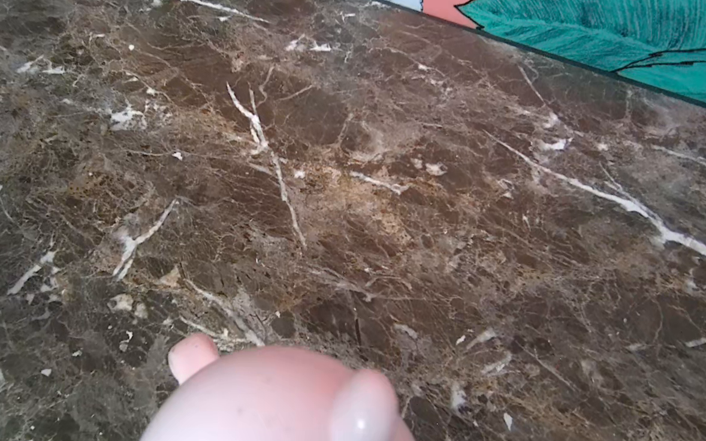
1. Which is nearest the camera out of the spot at (x=156, y=352) and the spot at (x=439, y=172)? Answer in a sentence.
Depth-wise, of the spot at (x=156, y=352) and the spot at (x=439, y=172), the nearer is the spot at (x=156, y=352).
2. For this image, determine the depth of the spot at (x=639, y=24). Answer in a sentence.
The camera is separated from the spot at (x=639, y=24) by 17.4 inches.
3. What's nearer the camera in this picture, the spot at (x=479, y=236) or the spot at (x=415, y=418)? Answer in a sentence.
Looking at the spot at (x=479, y=236) and the spot at (x=415, y=418), what sits nearer the lens is the spot at (x=415, y=418).
4. Looking at this photo, what's the depth of the spot at (x=365, y=41)? Answer in a sentence.
The spot at (x=365, y=41) sits 16.1 inches from the camera.
5. Does the spot at (x=654, y=180) sit beyond the 6.2 inches mark from the camera?
Yes
